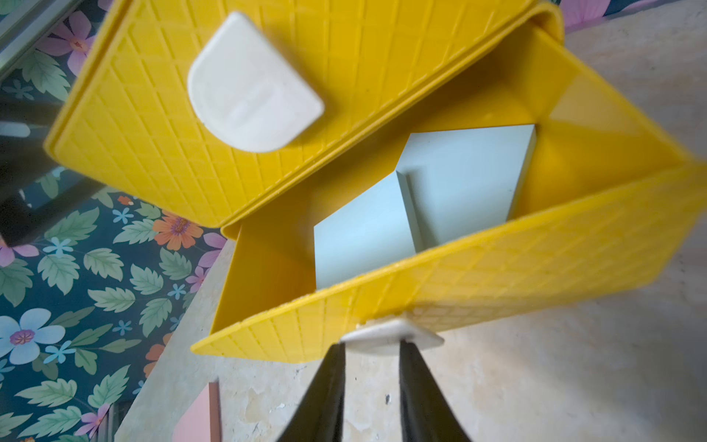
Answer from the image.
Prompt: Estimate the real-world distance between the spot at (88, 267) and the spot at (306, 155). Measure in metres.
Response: approx. 0.642 metres

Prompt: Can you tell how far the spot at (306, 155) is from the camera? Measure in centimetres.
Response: approx. 11.4 centimetres

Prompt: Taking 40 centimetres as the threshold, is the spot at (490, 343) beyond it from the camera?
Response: no

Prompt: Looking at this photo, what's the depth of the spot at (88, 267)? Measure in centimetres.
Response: approx. 48.1 centimetres

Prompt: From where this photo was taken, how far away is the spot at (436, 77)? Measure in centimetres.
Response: approx. 9.2 centimetres

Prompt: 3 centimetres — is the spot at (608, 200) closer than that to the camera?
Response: no

